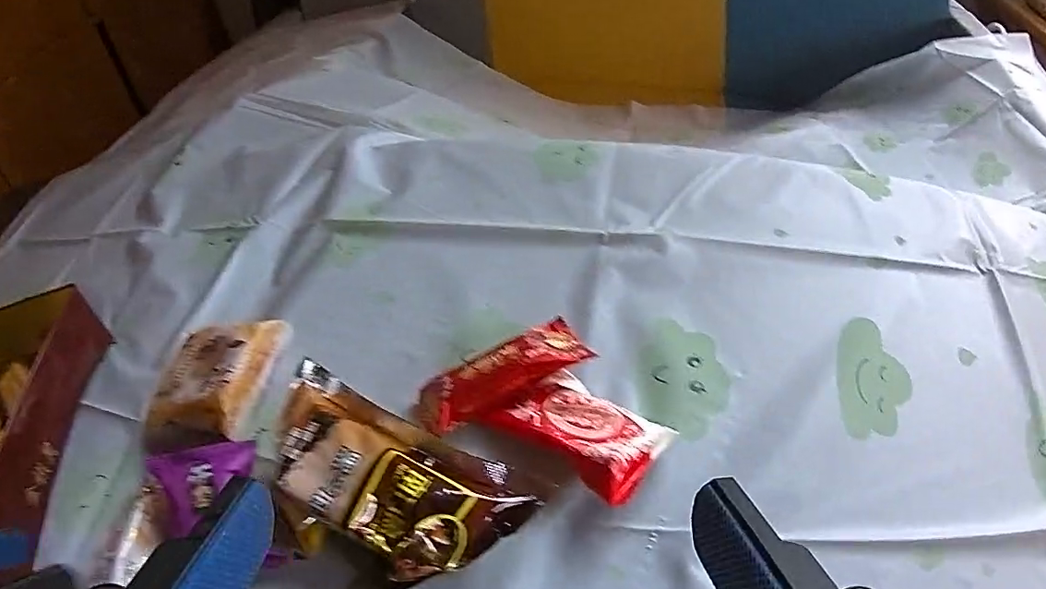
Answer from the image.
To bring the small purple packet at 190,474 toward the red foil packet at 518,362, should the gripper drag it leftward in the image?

no

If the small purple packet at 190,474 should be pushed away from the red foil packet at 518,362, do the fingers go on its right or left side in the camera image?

right

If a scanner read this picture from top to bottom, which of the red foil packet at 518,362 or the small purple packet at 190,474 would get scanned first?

the red foil packet

